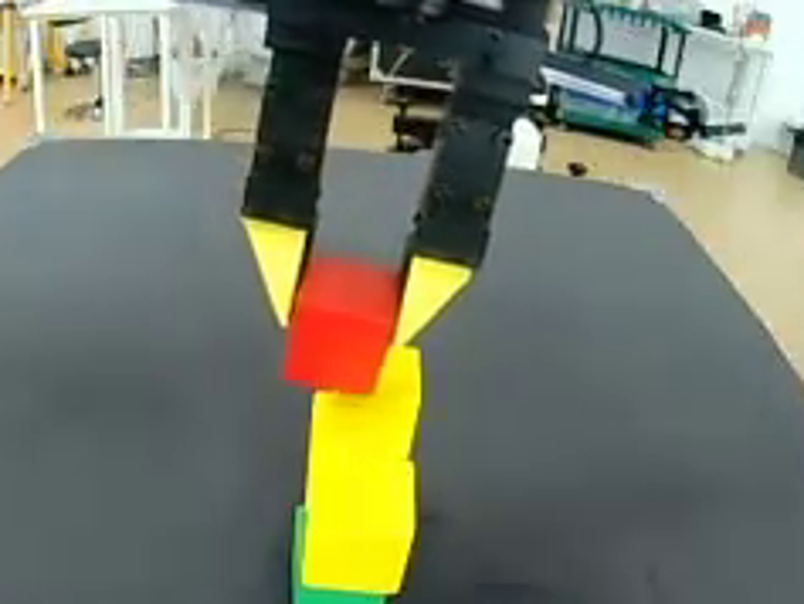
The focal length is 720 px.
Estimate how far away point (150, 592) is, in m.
0.278
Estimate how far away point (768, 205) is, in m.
3.059
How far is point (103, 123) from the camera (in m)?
3.106
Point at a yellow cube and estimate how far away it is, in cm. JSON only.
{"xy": [361, 503], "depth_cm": 20.3}
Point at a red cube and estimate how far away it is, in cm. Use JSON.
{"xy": [347, 300], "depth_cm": 22.5}
